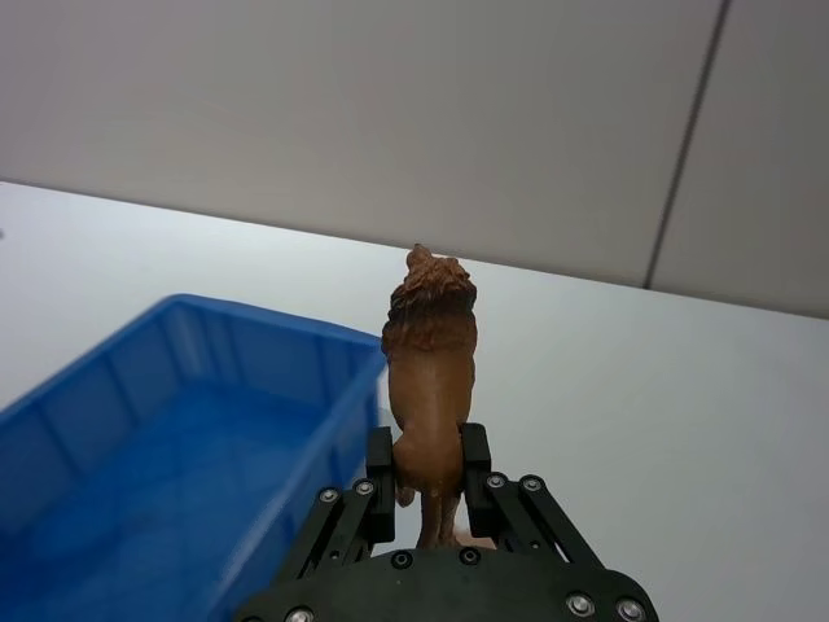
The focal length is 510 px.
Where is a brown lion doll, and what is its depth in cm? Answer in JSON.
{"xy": [431, 351], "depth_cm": 16.6}
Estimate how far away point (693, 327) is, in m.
0.429
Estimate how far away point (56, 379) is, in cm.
29.4
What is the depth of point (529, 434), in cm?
34.8
